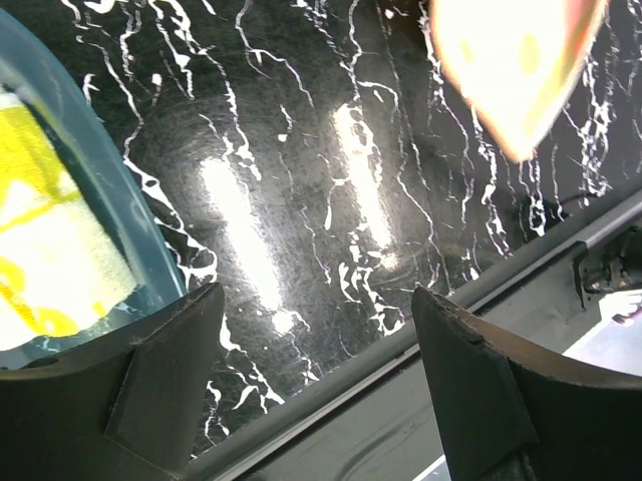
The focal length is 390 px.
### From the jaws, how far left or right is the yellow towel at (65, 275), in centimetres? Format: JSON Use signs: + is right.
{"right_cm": -12.9}

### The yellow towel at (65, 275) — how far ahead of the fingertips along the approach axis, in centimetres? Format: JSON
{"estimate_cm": 3.3}

